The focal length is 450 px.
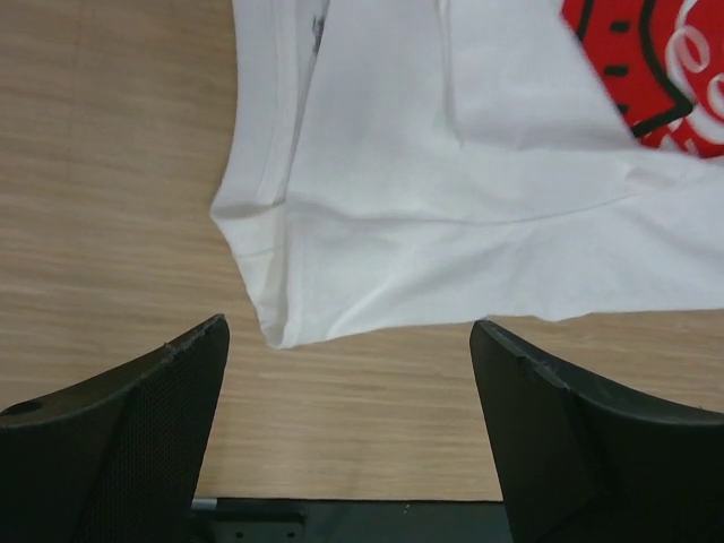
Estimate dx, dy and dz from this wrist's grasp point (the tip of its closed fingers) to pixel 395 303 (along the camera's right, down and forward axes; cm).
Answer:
(2.4, 0.1, 13.4)

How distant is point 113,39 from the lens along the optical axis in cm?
20.5

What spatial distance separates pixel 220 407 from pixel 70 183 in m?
0.165

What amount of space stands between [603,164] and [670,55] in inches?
2.53

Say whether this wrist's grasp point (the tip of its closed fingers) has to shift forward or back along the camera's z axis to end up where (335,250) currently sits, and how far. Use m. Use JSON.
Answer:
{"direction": "forward", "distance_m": 0.115}

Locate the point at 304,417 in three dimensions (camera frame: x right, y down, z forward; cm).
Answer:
(-4.1, 10.2, 31.5)

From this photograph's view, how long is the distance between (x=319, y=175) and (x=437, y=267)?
9.2 cm

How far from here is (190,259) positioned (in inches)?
10.00

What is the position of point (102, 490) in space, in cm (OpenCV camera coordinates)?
(-4.4, 3.7, 7.5)

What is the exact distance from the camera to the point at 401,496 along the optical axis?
1.199ft

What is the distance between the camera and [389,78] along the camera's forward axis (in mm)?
229

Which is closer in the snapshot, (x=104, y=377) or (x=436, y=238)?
(x=104, y=377)

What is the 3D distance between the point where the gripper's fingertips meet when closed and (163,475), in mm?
71

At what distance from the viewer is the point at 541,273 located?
28.8 centimetres

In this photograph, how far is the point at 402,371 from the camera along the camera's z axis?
1.017 feet

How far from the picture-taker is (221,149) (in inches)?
9.12

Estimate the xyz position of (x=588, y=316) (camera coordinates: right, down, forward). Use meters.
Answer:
(0.160, 0.030, 0.313)

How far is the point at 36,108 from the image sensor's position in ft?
0.695

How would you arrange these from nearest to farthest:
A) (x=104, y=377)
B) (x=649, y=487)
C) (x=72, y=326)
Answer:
1. (x=649, y=487)
2. (x=104, y=377)
3. (x=72, y=326)

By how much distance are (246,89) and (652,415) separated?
0.217 metres

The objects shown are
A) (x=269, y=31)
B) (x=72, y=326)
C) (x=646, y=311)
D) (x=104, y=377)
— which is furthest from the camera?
(x=646, y=311)

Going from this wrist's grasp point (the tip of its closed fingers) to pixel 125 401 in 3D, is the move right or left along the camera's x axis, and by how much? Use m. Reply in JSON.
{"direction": "left", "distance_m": 0.041}

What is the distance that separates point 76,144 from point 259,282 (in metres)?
0.117

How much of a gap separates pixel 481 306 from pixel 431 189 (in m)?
0.088

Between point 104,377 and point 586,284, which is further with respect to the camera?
point 586,284

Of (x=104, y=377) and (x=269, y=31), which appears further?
(x=269, y=31)

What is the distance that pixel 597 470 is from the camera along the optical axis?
7.4cm
